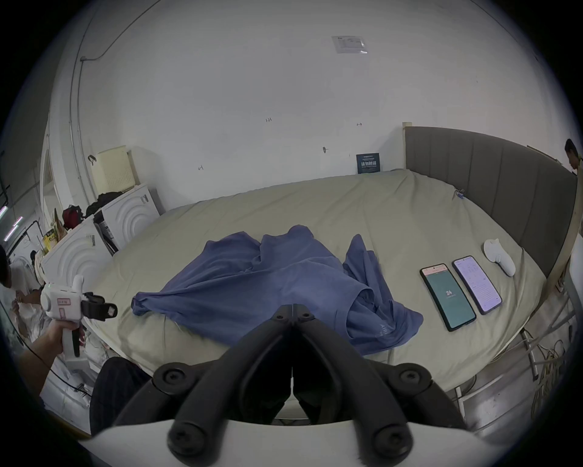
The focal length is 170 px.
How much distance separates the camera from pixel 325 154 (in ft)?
3.646

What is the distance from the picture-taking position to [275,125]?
1.031m

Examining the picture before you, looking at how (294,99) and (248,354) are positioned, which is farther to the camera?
(294,99)

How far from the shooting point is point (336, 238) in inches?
19.24

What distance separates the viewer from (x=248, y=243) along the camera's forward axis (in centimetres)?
51.9

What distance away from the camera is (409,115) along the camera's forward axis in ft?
2.808

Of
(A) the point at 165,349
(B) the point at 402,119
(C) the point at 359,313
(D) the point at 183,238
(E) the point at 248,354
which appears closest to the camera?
(E) the point at 248,354

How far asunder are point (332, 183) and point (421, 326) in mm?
833

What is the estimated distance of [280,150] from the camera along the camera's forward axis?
112.1cm

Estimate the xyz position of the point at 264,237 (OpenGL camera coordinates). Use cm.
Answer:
(-8.0, -1.2, -50.6)

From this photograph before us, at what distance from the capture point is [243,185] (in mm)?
1283

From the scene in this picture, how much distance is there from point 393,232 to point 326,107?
965 mm

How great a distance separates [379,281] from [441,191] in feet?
1.957

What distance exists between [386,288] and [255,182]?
3.883 feet

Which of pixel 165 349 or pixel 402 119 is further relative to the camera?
pixel 402 119

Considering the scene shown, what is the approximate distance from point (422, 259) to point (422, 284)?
0.081m

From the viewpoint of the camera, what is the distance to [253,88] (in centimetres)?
88.5

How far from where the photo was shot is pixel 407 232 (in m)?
0.432

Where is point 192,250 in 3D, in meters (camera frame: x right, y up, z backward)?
(-0.385, -0.064, -0.598)

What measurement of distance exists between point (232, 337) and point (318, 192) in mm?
729

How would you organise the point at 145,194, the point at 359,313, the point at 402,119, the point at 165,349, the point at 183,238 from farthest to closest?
the point at 145,194
the point at 402,119
the point at 183,238
the point at 165,349
the point at 359,313

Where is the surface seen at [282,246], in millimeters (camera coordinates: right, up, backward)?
(-25, -36, -474)

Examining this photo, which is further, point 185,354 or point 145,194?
point 145,194
